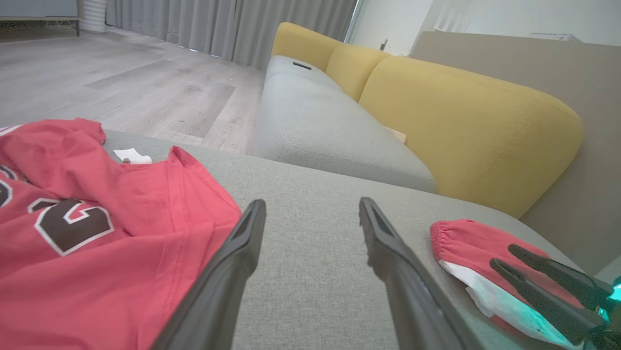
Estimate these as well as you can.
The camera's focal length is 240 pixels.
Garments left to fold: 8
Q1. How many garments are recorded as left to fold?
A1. 8 garments.

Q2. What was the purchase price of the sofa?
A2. The price of the sofa cannot be determined from the photo.

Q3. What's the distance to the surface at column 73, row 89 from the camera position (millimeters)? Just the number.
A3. 1196

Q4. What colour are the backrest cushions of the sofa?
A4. The backrest cushions are yellow.

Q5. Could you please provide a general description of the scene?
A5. The photo shows a living area with a cushioned sofa, a wood-look floor and curtains in the background. Clothing lies on the upholstered surface in the foreground, on both the left and the right. Dark gripper fingers are visible near the bottom of the view and at the right edge.

